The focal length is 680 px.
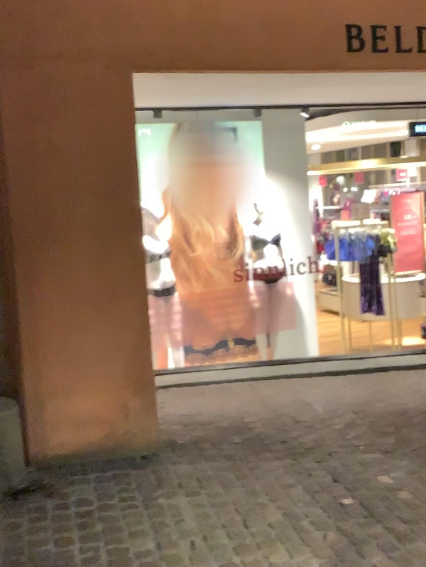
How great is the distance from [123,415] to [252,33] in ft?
7.83

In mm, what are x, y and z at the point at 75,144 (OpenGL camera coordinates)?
(-754, 765, -3672)

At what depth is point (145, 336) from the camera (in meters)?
3.96

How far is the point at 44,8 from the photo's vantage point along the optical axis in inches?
139

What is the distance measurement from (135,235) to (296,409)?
1.83 meters

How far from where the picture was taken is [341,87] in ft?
14.7

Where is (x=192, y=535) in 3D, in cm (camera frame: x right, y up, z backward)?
(-9, -109, -303)

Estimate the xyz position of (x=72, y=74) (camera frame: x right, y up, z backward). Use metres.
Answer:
(-0.77, 1.14, -3.63)

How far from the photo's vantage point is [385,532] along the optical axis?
311 centimetres

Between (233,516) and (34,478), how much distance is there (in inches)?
42.2

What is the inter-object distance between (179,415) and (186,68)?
2.26m

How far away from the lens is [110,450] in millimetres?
3909

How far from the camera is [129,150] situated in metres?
3.79

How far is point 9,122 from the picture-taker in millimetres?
3516

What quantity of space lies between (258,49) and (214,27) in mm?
304

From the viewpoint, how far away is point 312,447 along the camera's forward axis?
412 cm

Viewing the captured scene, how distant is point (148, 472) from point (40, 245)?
135 centimetres

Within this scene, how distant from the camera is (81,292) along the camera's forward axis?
3.77 m
